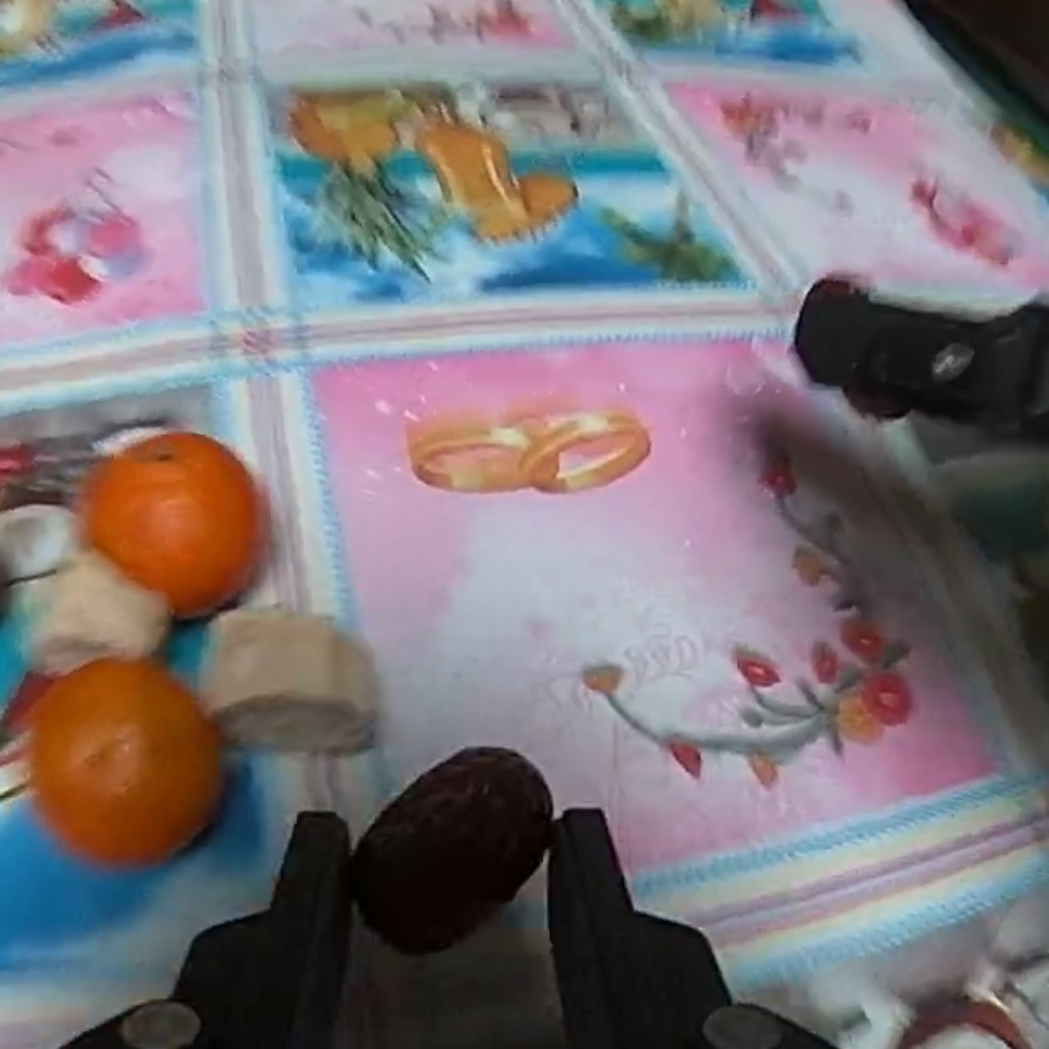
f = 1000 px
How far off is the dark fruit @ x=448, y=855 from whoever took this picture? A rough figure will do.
11 cm.
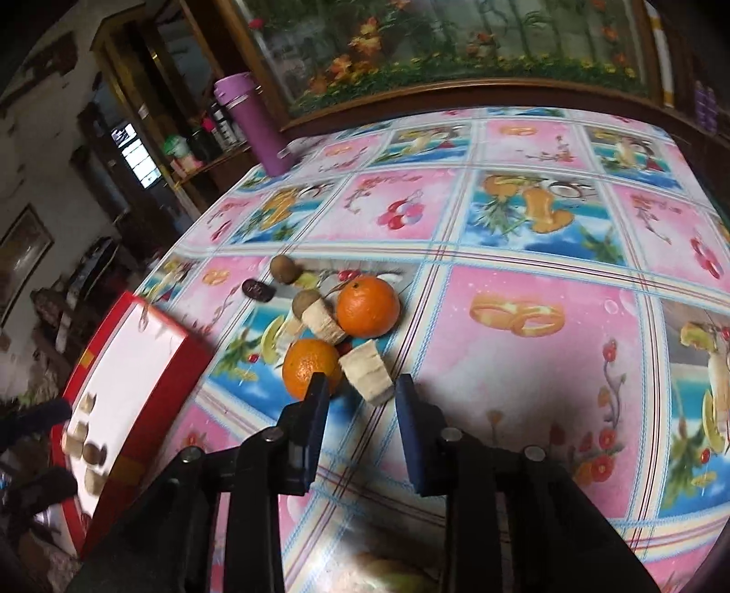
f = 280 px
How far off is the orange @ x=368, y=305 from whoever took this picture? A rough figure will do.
14 cm.
